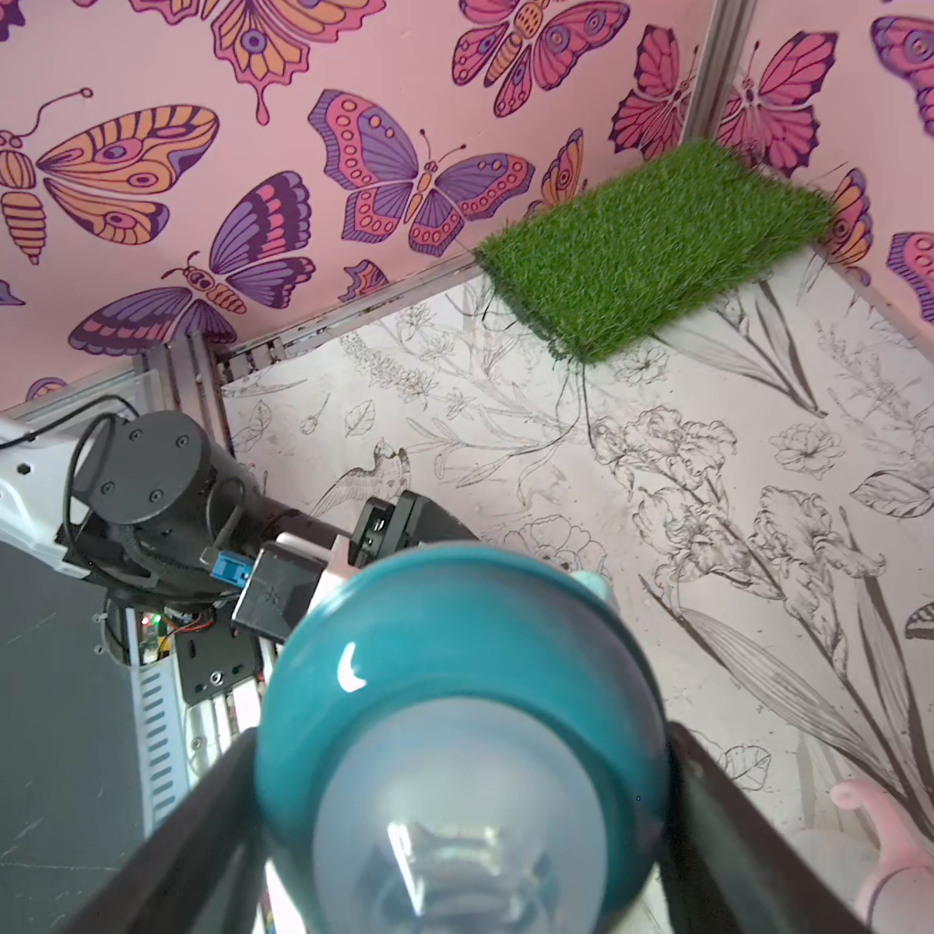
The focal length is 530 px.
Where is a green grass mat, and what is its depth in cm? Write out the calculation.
Position in the image: (647, 242)
Opposite edges: (515, 314), (782, 180)
Span in pixels = √((782 - 515)² + (314 - 180)²) = 299 px
True span ≈ 34.2 cm
Distance from the camera = focal length · true span / span in pixels = 530 · 34.2 / 299 = 60.6 cm
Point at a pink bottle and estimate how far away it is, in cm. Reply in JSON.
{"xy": [900, 890], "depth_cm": 25.6}
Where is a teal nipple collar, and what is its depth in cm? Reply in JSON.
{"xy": [454, 647], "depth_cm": 7.1}
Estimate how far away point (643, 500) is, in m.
0.509
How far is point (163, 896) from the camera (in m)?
0.057
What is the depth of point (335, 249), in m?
0.659
